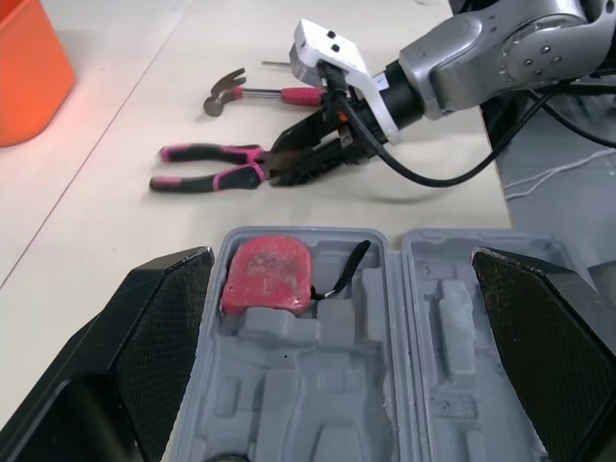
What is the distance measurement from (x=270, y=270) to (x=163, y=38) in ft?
1.492

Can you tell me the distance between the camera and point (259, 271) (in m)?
0.259

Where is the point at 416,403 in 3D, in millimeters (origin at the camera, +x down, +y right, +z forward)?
(94, 58, 203)

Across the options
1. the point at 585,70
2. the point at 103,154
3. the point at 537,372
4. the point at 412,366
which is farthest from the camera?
the point at 103,154

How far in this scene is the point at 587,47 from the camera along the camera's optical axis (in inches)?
9.40

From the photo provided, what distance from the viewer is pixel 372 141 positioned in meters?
0.272

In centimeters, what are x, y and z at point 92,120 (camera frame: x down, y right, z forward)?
(-12.8, -25.2, 43.5)

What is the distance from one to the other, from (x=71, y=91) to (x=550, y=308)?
1.848 feet

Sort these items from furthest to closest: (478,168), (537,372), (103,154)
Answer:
(103,154), (478,168), (537,372)

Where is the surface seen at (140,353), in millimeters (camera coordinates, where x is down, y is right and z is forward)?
(20, -28, 62)

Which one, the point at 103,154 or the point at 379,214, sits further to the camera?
the point at 103,154

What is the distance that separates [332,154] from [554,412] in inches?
10.18

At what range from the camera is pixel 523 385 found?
0.077 meters

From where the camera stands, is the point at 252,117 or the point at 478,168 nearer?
the point at 478,168

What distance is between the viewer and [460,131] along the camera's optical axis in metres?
0.367

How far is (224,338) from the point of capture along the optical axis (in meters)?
0.247

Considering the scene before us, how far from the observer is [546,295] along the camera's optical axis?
2.78 inches

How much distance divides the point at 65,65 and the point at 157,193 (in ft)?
0.786

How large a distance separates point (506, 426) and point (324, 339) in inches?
4.41

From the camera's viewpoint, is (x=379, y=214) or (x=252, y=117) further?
(x=252, y=117)

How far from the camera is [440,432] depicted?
0.203 metres

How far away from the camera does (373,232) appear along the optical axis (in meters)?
0.276

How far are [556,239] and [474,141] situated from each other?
132 millimetres
